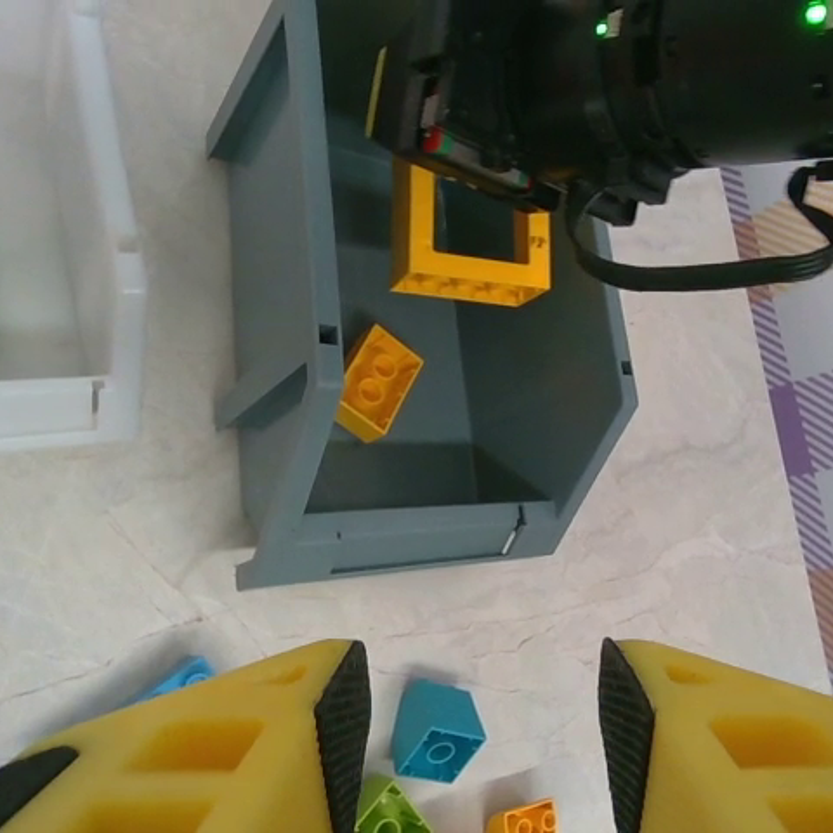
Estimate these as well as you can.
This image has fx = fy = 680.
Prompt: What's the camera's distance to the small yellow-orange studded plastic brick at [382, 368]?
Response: 339 millimeters.

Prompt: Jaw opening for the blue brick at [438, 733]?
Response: 43 millimeters.

